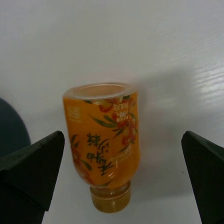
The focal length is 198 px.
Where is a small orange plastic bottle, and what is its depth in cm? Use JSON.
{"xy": [105, 134], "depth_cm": 14.3}
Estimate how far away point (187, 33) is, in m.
0.18
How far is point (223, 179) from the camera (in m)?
0.09
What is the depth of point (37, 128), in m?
0.24
